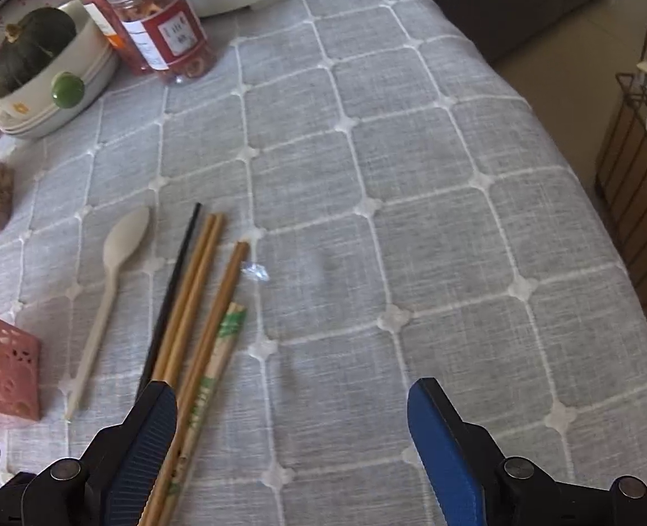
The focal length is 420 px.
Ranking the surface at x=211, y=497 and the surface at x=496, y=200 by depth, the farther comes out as the surface at x=496, y=200.
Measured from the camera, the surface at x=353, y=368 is 8.3 inches away.
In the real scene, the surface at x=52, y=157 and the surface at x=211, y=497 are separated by 13.7 inches, point to point.
